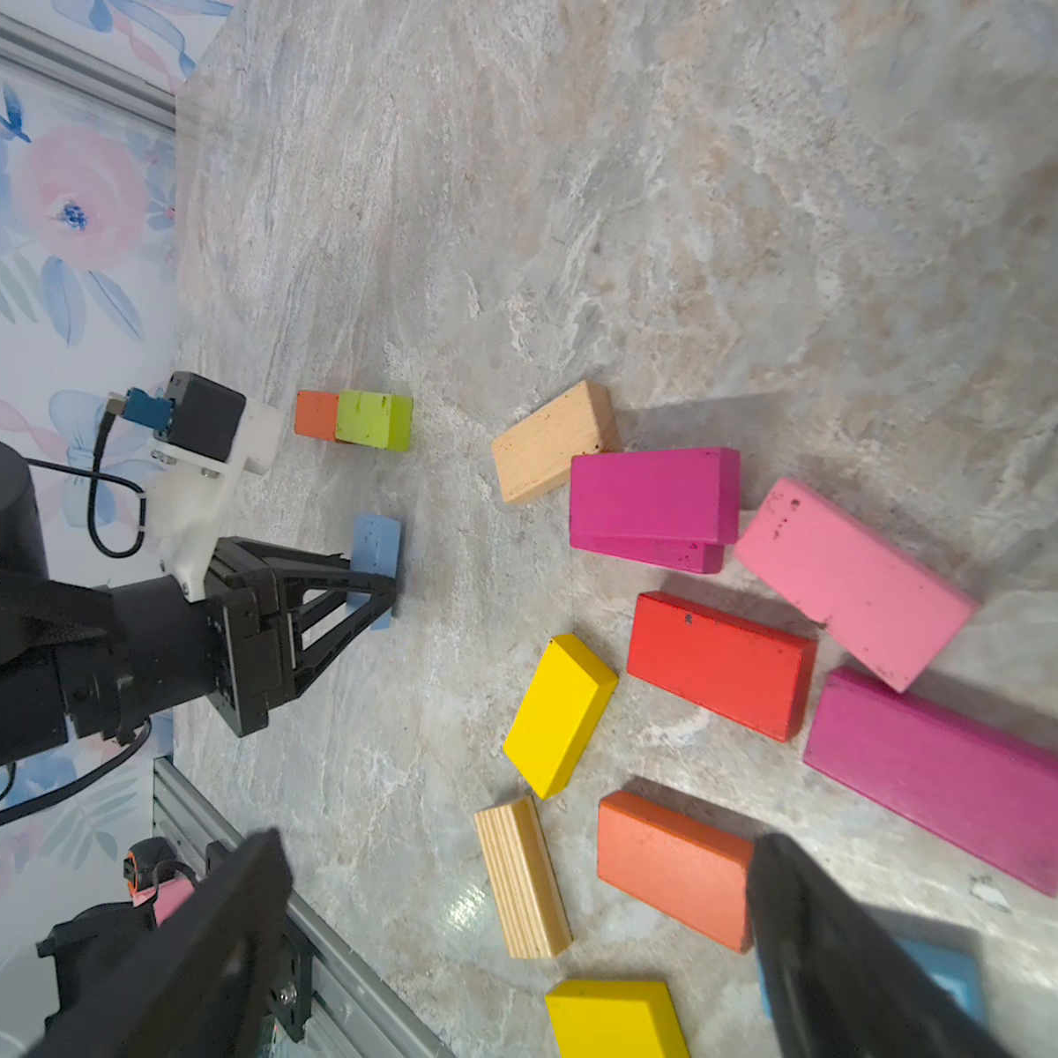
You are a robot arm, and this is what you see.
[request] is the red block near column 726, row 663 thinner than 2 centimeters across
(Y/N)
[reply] N
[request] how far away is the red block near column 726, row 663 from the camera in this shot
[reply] roughly 20 centimeters
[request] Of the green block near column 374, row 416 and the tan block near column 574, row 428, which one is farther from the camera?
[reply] the green block
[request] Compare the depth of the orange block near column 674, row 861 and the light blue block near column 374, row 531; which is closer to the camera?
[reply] the orange block
